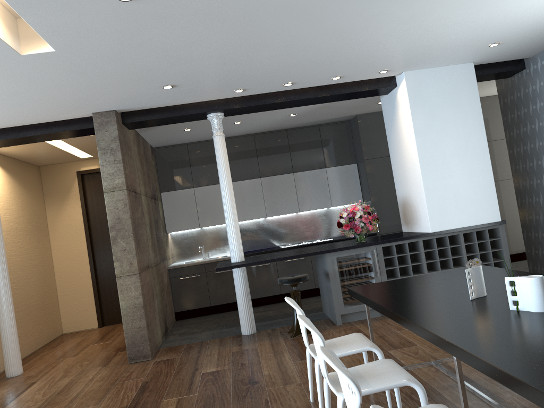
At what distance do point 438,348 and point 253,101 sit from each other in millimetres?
3632

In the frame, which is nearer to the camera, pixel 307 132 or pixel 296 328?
pixel 296 328

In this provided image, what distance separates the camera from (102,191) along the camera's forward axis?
8526mm

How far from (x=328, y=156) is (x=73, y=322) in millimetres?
5397

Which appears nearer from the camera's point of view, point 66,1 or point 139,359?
point 66,1

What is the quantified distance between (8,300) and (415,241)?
513 cm

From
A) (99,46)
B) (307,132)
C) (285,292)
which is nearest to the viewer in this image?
(99,46)

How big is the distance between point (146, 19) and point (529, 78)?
17.3ft

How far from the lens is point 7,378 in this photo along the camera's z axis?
226 inches

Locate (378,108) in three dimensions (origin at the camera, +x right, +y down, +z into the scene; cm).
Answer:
(181, -162, 802)

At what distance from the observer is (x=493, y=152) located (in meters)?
8.38

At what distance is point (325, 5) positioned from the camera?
3.70 m

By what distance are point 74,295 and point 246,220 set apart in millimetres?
3303

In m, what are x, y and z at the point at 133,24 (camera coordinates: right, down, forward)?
(-1.03, -1.34, 3.51)

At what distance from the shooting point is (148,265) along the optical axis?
20.4 feet

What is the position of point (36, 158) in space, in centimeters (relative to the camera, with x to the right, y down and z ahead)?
(-382, -75, 765)

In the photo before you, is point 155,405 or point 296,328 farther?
point 296,328

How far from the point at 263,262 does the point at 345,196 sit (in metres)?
3.31

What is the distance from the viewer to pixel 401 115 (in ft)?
20.5

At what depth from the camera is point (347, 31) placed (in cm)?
430

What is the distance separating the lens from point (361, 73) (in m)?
5.72

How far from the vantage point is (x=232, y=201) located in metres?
6.13

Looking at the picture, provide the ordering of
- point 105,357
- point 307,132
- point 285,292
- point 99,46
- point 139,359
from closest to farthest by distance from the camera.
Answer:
point 99,46 < point 139,359 < point 105,357 < point 285,292 < point 307,132
